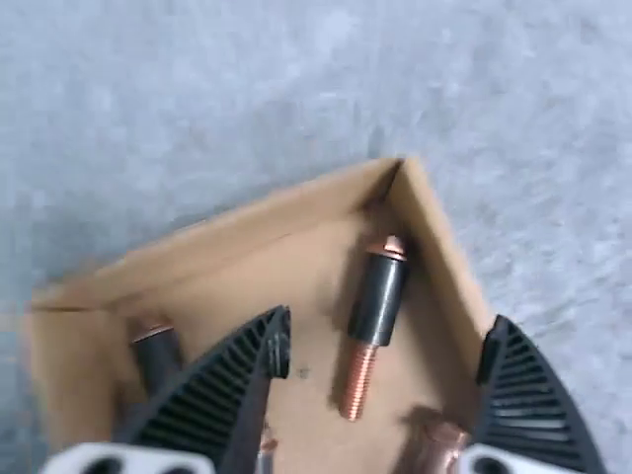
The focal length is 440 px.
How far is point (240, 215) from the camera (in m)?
0.164
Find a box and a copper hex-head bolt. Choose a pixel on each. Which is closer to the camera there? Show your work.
Box: pixel (288, 249), depth: about 20.5 cm
Copper hex-head bolt: pixel (376, 308), depth: about 18.0 cm
Depths: 18.0 < 20.5
Closer to the camera: copper hex-head bolt
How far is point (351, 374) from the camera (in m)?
0.184
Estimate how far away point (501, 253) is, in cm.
19.5
